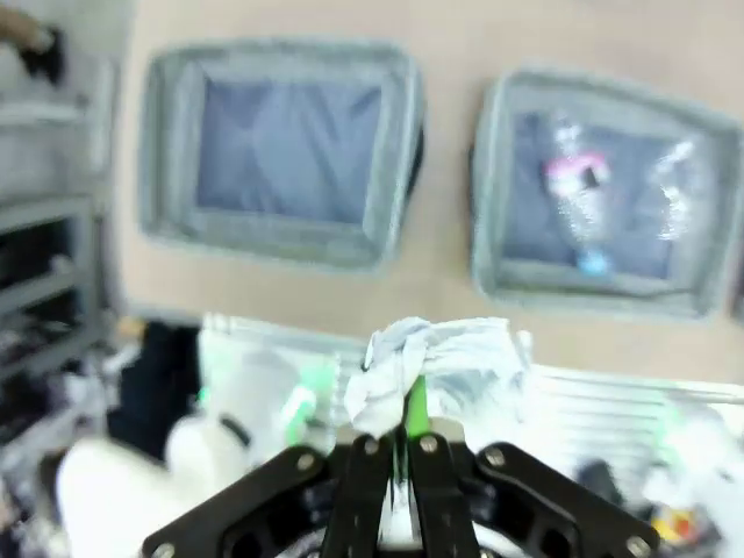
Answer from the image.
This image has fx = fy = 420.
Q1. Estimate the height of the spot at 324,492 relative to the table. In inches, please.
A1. 14.6

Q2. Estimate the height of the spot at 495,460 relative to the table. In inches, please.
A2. 14.2

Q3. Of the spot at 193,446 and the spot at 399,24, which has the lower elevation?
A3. spot at 399,24

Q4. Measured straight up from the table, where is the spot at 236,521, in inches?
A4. 15.3

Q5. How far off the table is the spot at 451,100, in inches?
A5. 0.0

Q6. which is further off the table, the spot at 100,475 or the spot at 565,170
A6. spot at 100,475

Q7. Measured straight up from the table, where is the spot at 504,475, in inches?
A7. 14.4

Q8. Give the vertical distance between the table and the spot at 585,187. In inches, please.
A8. 2.1

